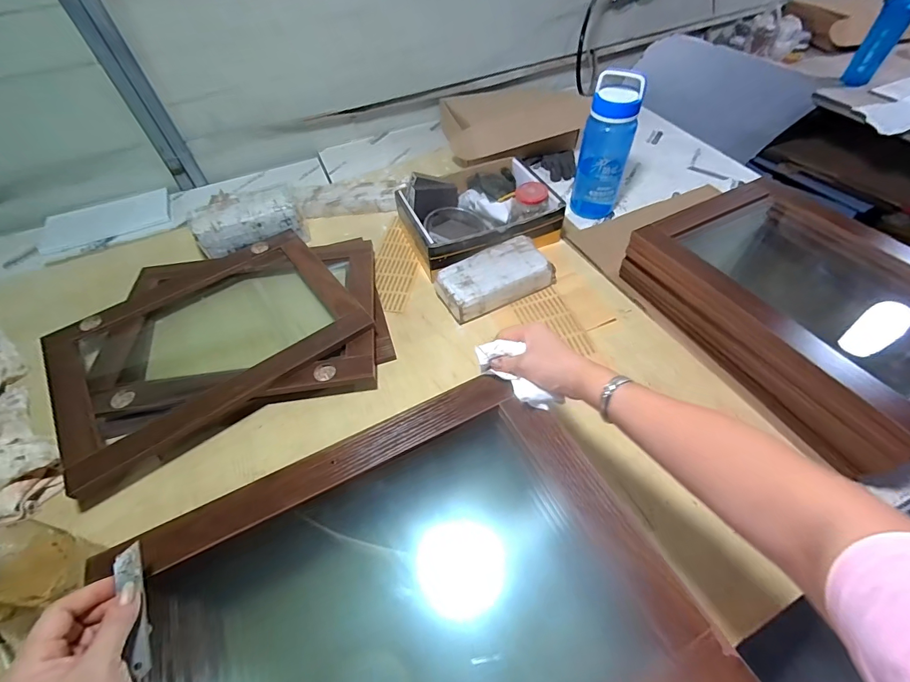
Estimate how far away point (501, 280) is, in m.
0.756
